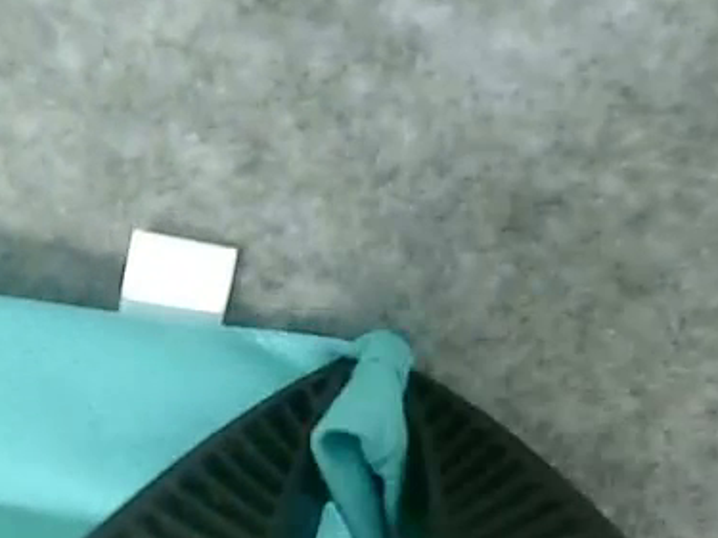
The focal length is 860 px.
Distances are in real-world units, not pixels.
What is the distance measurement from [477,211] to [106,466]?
0.062 m

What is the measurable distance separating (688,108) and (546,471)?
48 mm

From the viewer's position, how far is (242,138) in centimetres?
10.9

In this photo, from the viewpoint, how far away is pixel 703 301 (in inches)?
4.47

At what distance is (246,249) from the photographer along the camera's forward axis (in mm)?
115

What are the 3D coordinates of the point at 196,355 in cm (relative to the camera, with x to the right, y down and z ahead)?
(-2.2, 1.2, 11.8)

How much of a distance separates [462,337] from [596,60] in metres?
0.041

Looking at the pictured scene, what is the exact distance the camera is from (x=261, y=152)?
0.110 meters

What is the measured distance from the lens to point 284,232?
114 millimetres

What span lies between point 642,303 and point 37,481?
8.7 centimetres

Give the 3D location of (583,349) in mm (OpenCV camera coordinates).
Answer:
(31, 11, 117)

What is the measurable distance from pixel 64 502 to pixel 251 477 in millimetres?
37

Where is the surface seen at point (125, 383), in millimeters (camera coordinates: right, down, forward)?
(-31, 15, 119)

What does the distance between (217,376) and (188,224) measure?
0.069 feet

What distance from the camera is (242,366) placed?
0.119 meters

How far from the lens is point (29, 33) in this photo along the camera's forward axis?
0.106 metres

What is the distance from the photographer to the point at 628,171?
0.108m

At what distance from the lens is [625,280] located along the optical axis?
0.371 feet

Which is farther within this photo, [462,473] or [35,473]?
[35,473]

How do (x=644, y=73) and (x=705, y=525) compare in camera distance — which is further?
(x=705, y=525)
